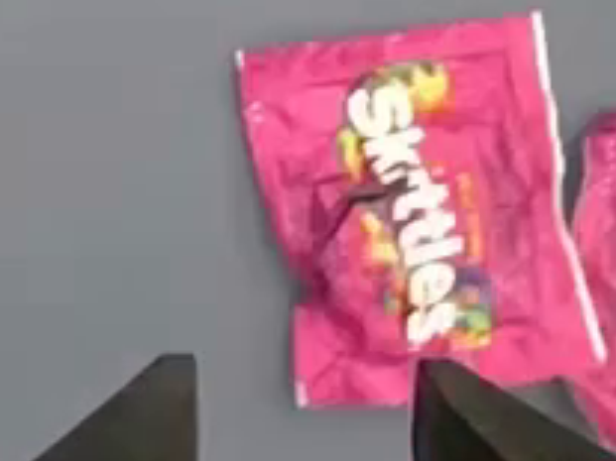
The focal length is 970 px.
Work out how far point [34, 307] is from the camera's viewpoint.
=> Depth: 18.7 centimetres.
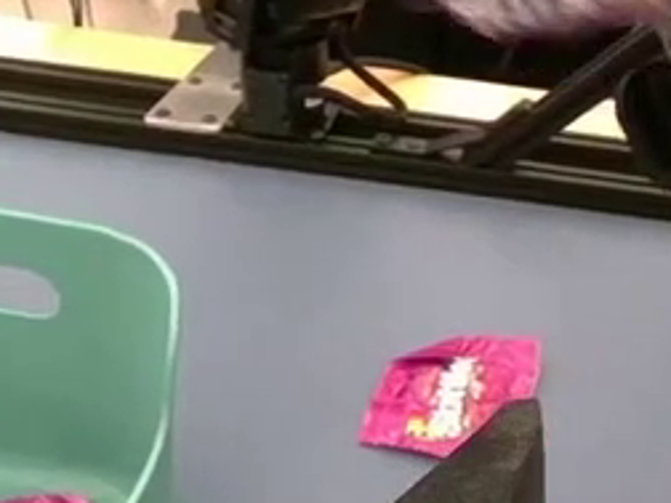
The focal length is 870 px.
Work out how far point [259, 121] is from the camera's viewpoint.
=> Depth: 60.1 centimetres.
